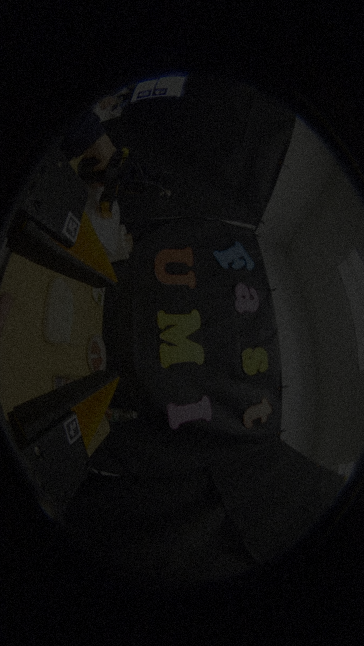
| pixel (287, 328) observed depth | 65.7 inches |
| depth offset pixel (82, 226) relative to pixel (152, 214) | -38.9 inches |
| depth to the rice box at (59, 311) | 15.0 inches |
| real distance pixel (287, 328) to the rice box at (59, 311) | 87.4 inches |
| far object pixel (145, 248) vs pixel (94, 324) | Pixel (145, 248) |
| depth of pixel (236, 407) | 40.8 inches |
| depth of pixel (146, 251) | 41.1 inches |
